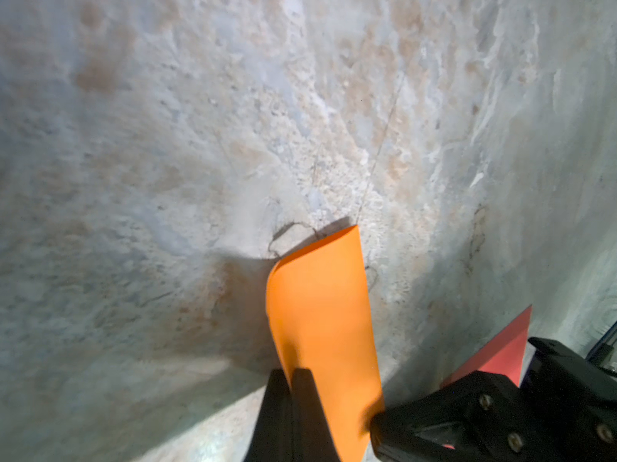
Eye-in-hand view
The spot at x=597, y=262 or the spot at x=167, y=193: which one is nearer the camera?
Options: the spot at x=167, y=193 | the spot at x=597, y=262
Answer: the spot at x=167, y=193
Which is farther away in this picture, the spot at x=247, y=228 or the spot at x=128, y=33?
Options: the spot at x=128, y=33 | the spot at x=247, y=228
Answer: the spot at x=247, y=228
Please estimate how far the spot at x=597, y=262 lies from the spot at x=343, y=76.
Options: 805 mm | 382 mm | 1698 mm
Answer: 382 mm
